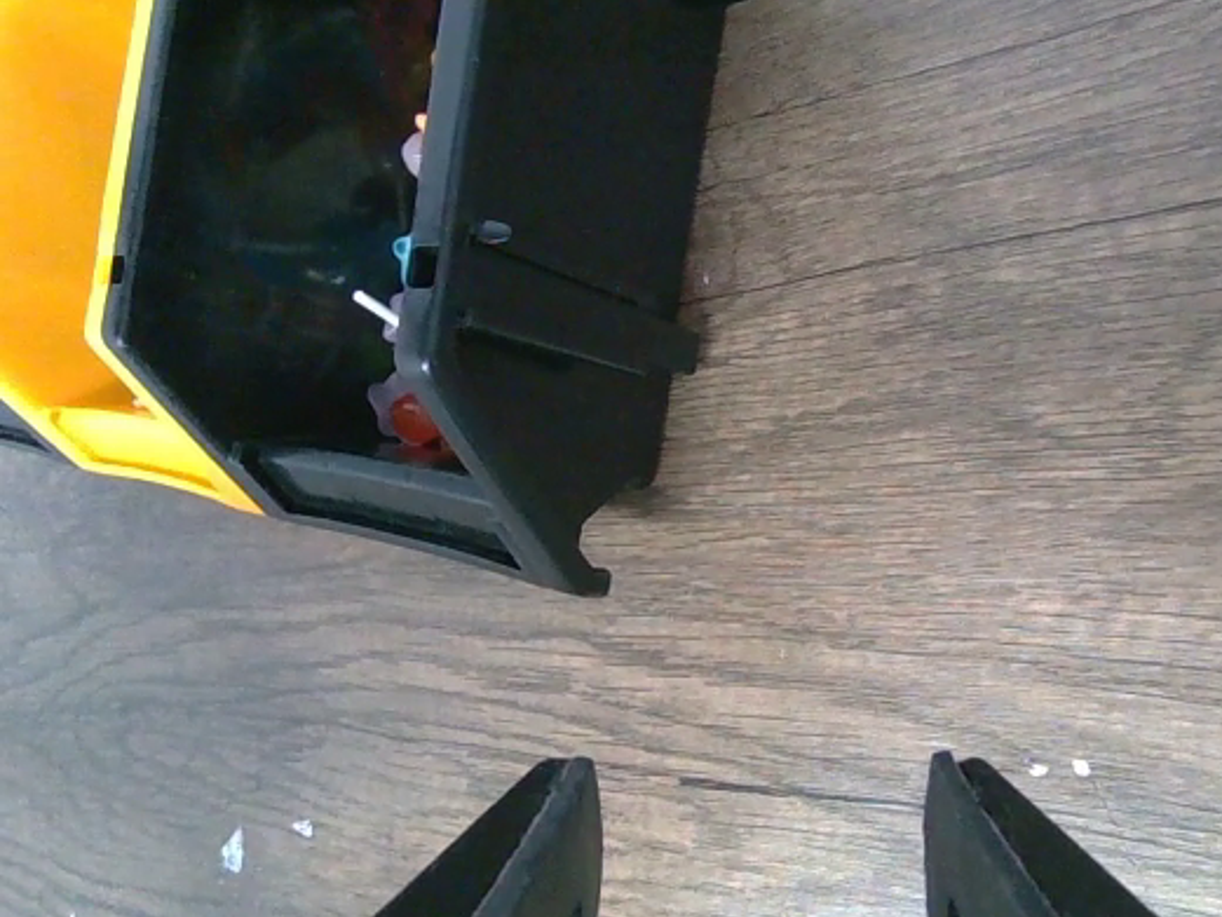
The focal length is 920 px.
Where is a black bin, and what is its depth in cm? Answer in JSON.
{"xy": [550, 41], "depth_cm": 16.8}
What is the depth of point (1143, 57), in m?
0.17
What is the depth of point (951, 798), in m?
0.09
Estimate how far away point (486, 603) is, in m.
0.25
